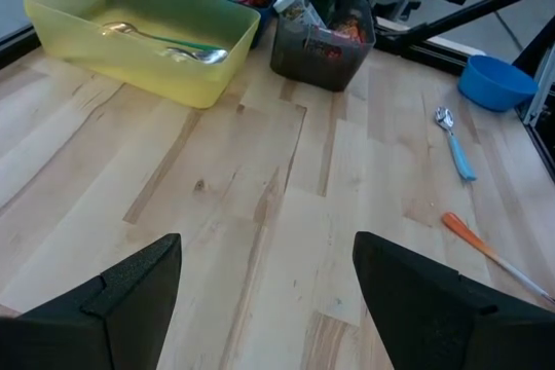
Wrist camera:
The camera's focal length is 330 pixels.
**Nudging the blue handle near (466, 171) so it sits nearer the image's vertical centre line means moving it which way, right or left?**
left

**Counting everything to the gripper's right as seen by the camera, is the blue handle one of the things counted?**
yes

